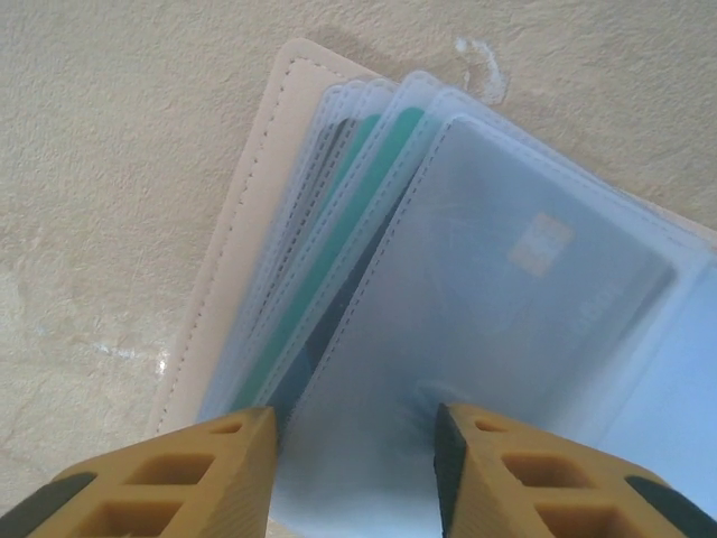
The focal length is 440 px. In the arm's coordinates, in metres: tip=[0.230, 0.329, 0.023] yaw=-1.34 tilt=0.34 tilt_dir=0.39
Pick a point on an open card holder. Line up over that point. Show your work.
Open card holder: at (241, 240)
Spot straight below the gripper: (360, 416)
Gap right in the picture: about -0.027 m
Gap up in the picture: about 0.039 m
Picture right, in the arm's axes = (cos(yaw), sin(yaw)) = (cos(-1.34), sin(-1.34)) = (0.229, -0.973)
Picture up, in the arm's axes = (-sin(yaw), cos(yaw)) = (0.973, 0.229)
Move = gap right * picture right + gap up * picture up = -0.027 * (0.229, -0.973) + 0.039 * (0.973, 0.229) = (0.032, 0.035) m
Target = tip + move = (0.230, 0.329) + (0.032, 0.035) = (0.262, 0.364) m
Length of the move = sqrt(0.032^2 + 0.035^2) = 0.047 m
Lined up to begin with (within 0.02 m)? 0.047 >= 0.02, so no
